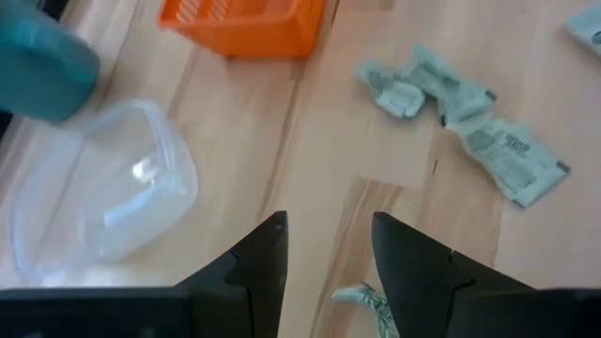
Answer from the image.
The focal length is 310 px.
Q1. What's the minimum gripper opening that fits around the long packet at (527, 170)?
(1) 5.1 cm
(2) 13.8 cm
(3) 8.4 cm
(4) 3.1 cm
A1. (4)

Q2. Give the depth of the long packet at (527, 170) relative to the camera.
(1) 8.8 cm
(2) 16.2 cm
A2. (2)

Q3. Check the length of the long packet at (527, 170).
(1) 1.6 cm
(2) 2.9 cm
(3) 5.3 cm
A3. (3)

